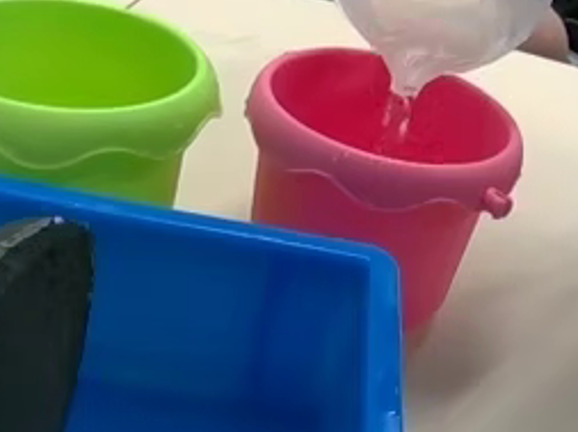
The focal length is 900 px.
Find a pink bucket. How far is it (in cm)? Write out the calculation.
Pixel: (412, 190)
Edge pixels: (259, 75), (471, 230)
Apparent size = √((471 - 259)² + (230 - 75)²) = 263 px
True size ≈ 10.0 cm
Distance = focal length × true size / apparent size = 900 × 10.0 / 263 = 34.2 cm
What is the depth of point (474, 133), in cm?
37.5
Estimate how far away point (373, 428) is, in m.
0.222
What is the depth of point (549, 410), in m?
0.361
